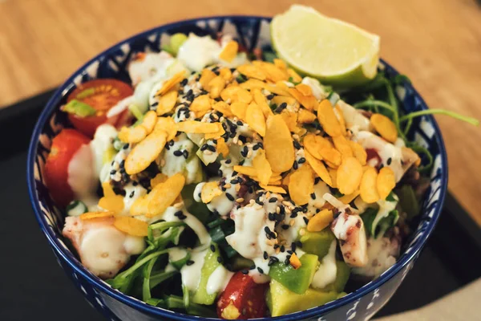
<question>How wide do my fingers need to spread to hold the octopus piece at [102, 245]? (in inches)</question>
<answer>1.0</answer>
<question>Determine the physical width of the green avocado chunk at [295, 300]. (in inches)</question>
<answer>0.9</answer>
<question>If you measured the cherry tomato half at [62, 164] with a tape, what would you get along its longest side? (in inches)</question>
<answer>1.2</answer>
